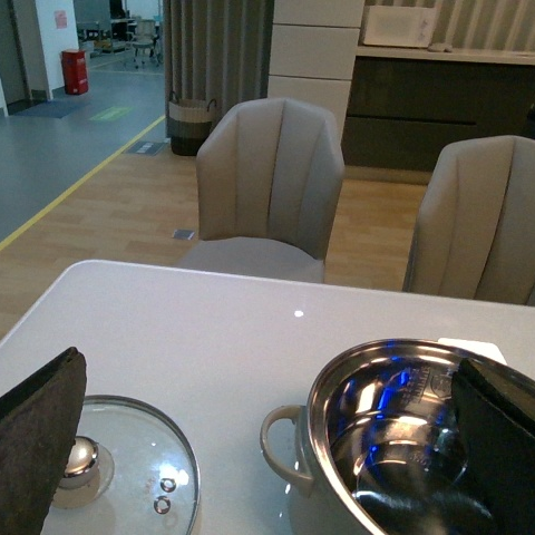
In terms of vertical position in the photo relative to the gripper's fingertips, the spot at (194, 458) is further down.
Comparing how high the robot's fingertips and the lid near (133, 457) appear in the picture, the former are higher.
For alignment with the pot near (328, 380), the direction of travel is right.
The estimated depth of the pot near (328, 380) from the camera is 0.40 m.
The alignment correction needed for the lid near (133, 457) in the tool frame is 0.11 m to the left and 0.34 m down.
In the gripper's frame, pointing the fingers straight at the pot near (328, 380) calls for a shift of 0.08 m to the right and 0.22 m down.
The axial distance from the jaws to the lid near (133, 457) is 0.24 m.
